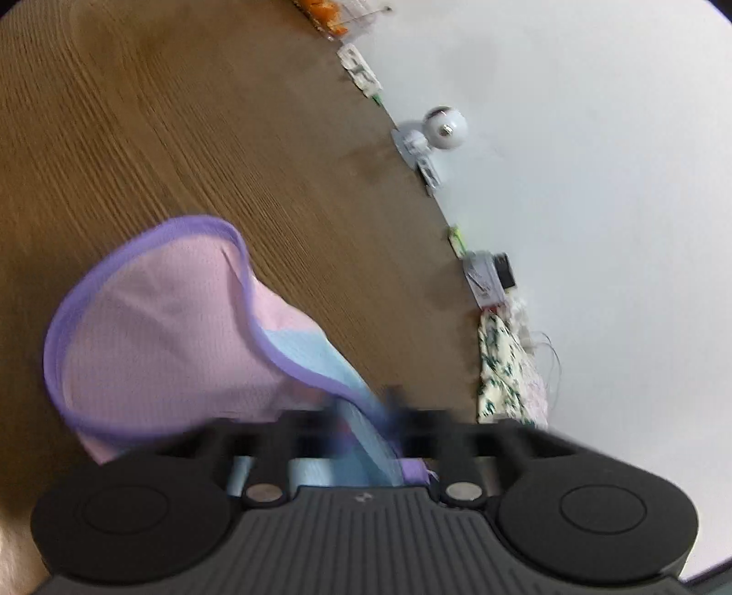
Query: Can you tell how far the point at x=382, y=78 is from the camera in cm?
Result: 57.6cm
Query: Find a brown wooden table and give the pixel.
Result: x=160, y=114
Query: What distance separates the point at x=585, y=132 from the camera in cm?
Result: 52.1cm
